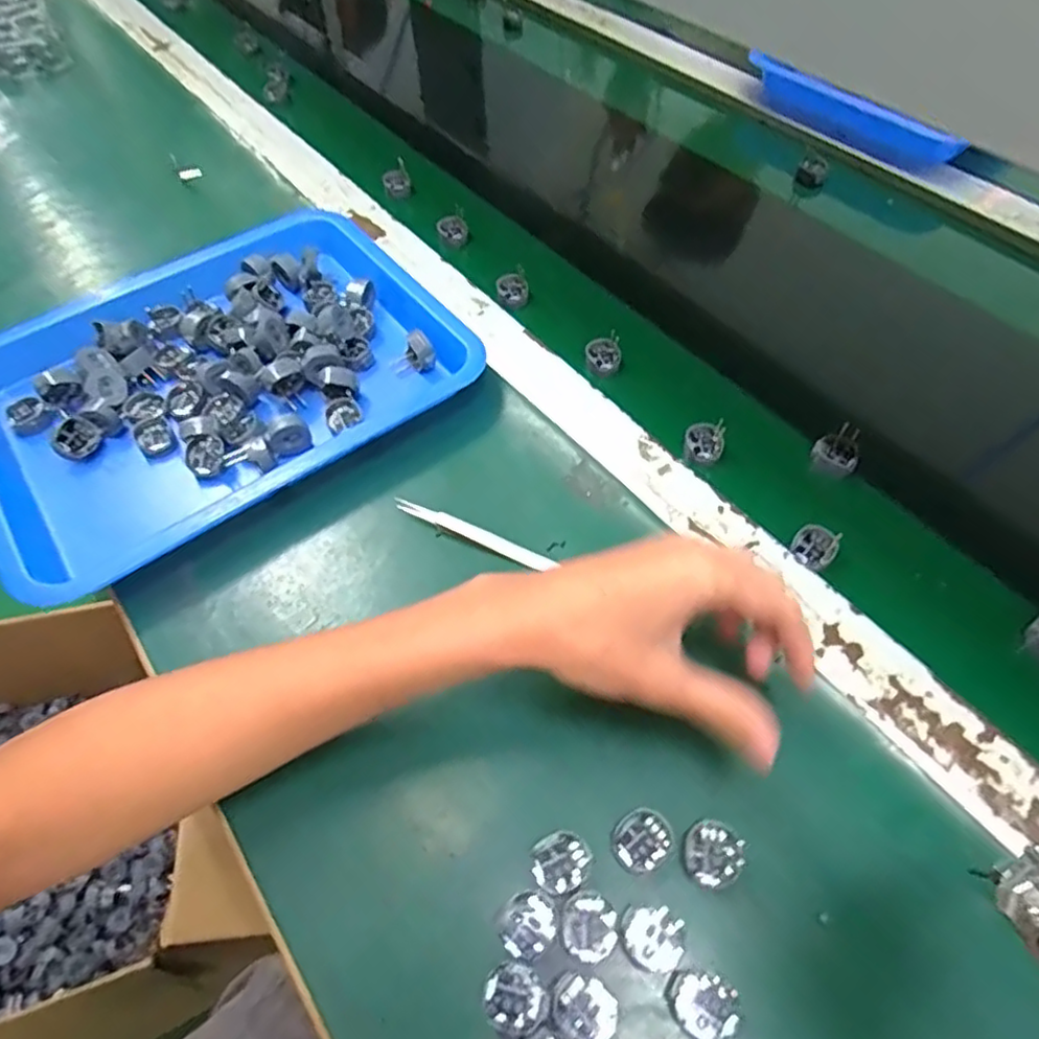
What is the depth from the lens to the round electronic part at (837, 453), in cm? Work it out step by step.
Edges: (845, 422), (845, 477)
Real span across the line of sight ≈ 3.8 cm
Span in the image = 477 - 422 = 55 px
Focal length ≈ 690 px
Distance from the camera = focal length × real span / span in the image = 690 × 3.8 / 55 = 47.7 cm
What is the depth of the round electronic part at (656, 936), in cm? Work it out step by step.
Edges: (651, 906), (651, 973)
Real span across the line of sight ≈ 3.0 cm
Span in the image = 973 - 906 = 67 px
Distance from the camera = focal length × real span / span in the image = 690 × 3.0 / 67 = 30.9 cm
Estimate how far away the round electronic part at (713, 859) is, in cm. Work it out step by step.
Edges: (713, 820), (713, 890)
Real span across the line of sight ≈ 3.4 cm
Span in the image = 890 - 820 = 70 px
Distance from the camera = focal length × real span / span in the image = 690 × 3.4 / 70 = 33.5 cm
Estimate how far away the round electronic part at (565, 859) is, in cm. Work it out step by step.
Edges: (561, 830), (561, 897)
Real span across the line of sight ≈ 3.2 cm
Span in the image = 897 - 830 = 67 px
Distance from the camera = focal length × real span / span in the image = 690 × 3.2 / 67 = 33.0 cm
